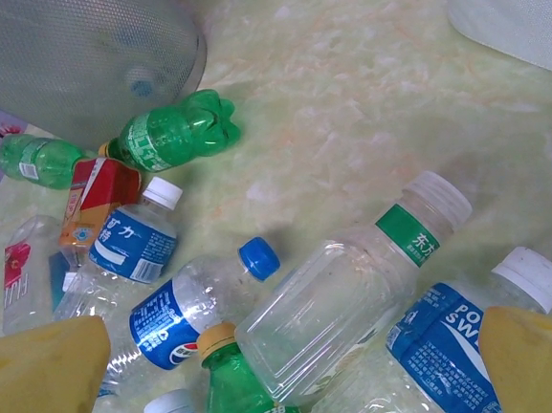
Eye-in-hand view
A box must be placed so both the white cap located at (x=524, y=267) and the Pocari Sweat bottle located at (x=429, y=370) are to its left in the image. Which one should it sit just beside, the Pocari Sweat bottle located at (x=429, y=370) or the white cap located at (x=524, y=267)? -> the white cap
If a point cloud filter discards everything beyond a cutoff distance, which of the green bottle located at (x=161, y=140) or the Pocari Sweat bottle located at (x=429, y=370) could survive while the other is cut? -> the Pocari Sweat bottle
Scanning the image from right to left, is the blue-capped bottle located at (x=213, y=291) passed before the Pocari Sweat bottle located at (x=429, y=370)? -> no
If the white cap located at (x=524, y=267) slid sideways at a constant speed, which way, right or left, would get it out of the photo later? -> left
